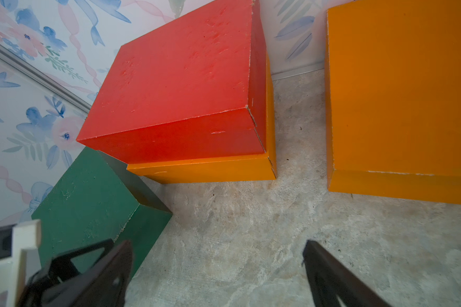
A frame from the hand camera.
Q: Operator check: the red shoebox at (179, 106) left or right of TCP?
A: Left.
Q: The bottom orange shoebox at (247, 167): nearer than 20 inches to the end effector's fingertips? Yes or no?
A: Yes.
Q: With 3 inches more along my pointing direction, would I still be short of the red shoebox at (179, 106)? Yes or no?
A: Yes.
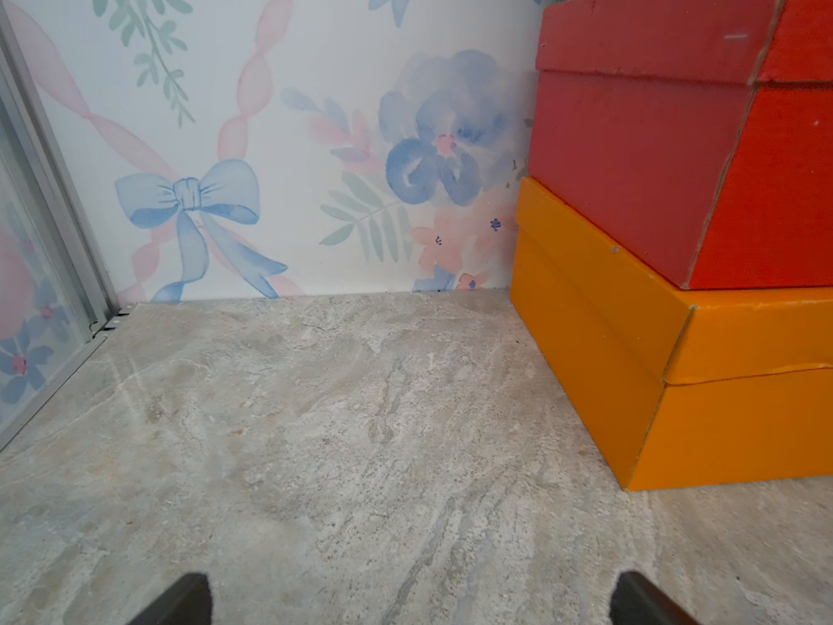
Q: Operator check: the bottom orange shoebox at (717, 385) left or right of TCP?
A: Right.
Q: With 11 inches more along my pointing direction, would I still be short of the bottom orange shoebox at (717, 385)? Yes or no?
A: No.
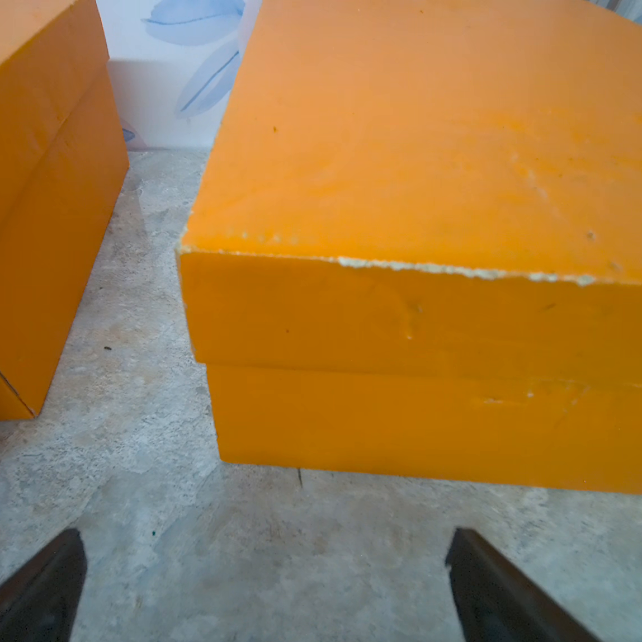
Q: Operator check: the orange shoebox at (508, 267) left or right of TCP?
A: Right.
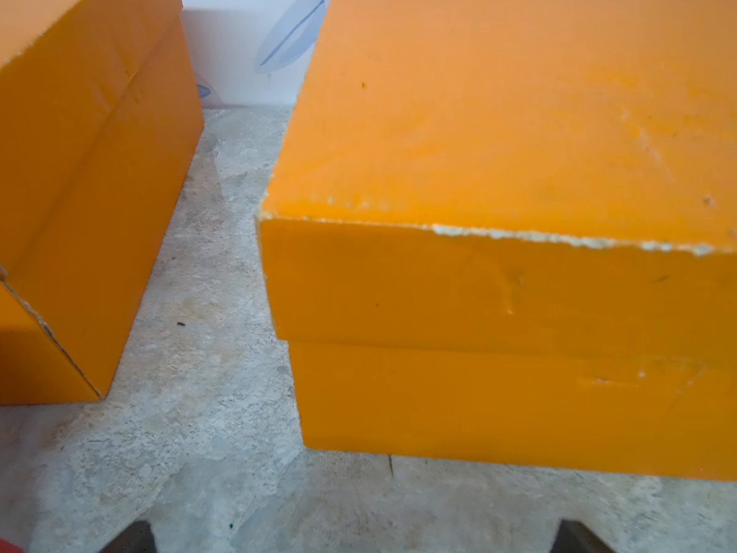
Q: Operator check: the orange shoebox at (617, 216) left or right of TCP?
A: Right.
